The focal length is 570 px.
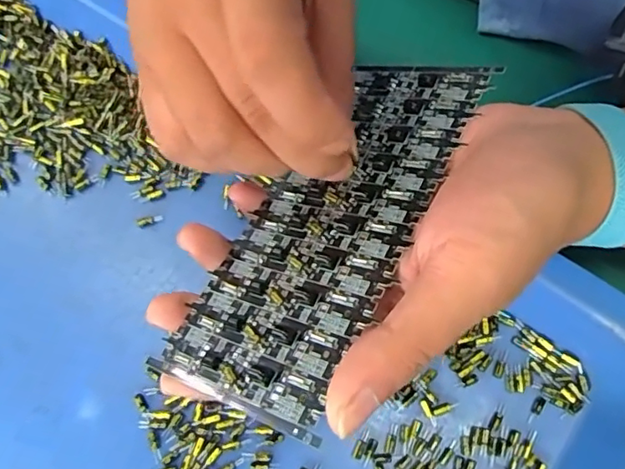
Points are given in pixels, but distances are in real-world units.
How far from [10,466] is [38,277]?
86 mm

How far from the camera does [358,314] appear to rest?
192 millimetres

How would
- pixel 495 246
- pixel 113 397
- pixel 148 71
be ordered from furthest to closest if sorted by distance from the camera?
pixel 113 397 > pixel 148 71 > pixel 495 246

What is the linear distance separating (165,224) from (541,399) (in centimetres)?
20.2

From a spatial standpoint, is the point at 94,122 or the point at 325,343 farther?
the point at 94,122

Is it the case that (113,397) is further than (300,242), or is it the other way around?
(113,397)

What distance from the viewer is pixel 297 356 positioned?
0.631 ft

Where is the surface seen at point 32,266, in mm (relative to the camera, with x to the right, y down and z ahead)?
(-138, 16, 286)

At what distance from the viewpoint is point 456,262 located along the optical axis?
0.173 meters

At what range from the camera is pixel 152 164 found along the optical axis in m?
0.298

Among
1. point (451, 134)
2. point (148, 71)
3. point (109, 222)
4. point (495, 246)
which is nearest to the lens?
point (495, 246)

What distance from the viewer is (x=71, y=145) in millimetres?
302

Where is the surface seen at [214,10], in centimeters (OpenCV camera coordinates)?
(-2.9, -6.7, 17.2)

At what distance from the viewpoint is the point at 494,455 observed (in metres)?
0.255

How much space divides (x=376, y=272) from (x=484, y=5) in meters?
0.192

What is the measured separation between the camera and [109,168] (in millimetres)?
298

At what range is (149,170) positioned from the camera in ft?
0.975

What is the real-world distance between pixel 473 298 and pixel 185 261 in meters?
0.156

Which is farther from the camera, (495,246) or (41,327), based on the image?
(41,327)

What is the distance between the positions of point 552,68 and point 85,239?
27.0 centimetres

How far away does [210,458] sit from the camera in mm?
254

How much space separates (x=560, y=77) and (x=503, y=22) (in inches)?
1.77

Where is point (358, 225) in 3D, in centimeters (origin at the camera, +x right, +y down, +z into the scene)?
(1.8, -0.4, 21.6)
